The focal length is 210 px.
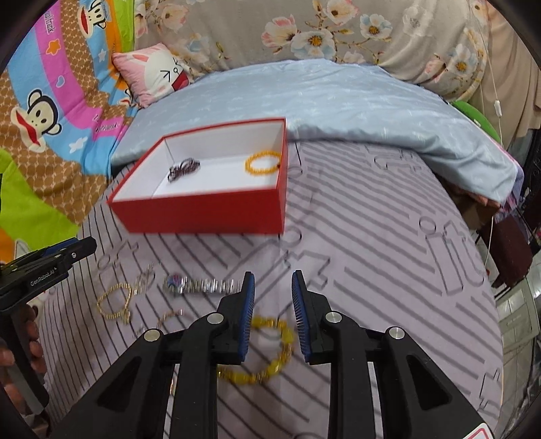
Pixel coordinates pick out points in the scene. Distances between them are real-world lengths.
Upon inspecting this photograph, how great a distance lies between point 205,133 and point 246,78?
618 mm

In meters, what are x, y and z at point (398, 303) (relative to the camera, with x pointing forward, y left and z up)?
(0.161, -0.118, -0.071)

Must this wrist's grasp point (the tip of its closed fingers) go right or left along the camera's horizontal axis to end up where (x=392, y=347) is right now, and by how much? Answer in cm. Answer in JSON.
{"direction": "right", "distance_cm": 4.1}

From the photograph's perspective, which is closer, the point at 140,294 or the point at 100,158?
the point at 140,294

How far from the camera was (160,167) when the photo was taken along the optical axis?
1.085ft

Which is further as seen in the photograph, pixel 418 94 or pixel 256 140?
pixel 418 94

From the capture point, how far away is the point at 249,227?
22.4 cm

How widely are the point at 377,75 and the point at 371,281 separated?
1.023 m

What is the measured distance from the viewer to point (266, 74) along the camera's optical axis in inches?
29.40

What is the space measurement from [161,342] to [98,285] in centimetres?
24.4

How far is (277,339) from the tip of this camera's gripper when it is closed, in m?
0.067

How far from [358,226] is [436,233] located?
0.107 meters

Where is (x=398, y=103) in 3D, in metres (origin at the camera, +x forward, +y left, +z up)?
(0.450, -0.369, 0.360)

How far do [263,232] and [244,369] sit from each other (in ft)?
0.467

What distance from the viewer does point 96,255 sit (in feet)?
0.782

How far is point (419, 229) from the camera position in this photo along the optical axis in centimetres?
20.7

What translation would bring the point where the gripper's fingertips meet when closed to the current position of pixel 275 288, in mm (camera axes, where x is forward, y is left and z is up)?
(61, -2, -21)

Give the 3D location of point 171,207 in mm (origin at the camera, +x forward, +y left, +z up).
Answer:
(207, 107, 22)

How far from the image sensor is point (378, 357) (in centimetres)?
6.2

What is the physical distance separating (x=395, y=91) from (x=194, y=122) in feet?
2.375

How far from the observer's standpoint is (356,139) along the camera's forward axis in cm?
33.9

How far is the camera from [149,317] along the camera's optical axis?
17.9 centimetres

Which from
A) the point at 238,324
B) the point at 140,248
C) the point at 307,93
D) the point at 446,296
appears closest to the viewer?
the point at 238,324

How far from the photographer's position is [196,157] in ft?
1.179

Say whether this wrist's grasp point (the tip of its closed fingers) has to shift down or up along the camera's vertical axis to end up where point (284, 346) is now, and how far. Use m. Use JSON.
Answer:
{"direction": "down", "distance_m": 0.063}

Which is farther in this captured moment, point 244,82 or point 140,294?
point 244,82

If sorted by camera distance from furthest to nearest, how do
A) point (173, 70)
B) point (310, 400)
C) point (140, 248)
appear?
1. point (173, 70)
2. point (140, 248)
3. point (310, 400)
